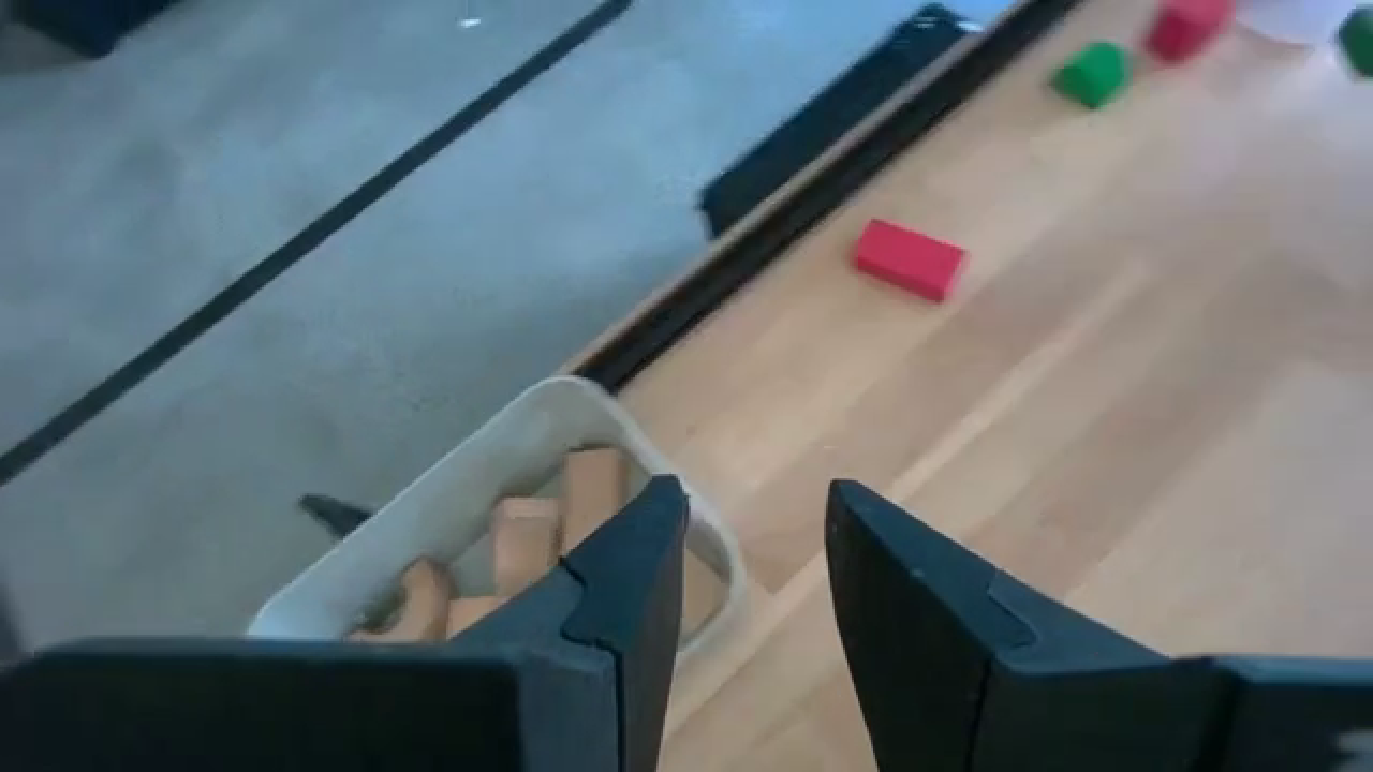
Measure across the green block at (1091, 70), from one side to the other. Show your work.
True size: about 3.6 cm
Edge pixels: (1077, 56), (1116, 95)
Size in the image = sqrt((1116 - 1077)^2 + (95 - 56)^2) = 55 px
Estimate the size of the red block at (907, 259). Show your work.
True size: about 5.9 cm
Edge pixels: (858, 242), (955, 277)
Size in the image = sqrt((955 - 858)^2 + (277 - 242)^2) = 103 px
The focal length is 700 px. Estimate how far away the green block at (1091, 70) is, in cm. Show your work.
Distance = focal length * true size / size in the image = 700 * 3.6 / 55 = 45.8 cm
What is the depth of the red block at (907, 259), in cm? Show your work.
Distance = focal length * true size / size in the image = 700 * 5.9 / 103 = 40.1 cm
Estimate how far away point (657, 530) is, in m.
0.085
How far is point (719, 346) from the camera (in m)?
0.416
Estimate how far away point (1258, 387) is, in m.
0.358
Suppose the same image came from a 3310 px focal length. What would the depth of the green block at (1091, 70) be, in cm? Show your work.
Distance = focal length * true size / size in the image = 3310 * 3.6 / 55 = 216.7 cm
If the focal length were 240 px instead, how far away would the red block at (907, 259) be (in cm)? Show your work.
Distance = focal length * true size / size in the image = 240 * 5.9 / 103 = 13.7 cm
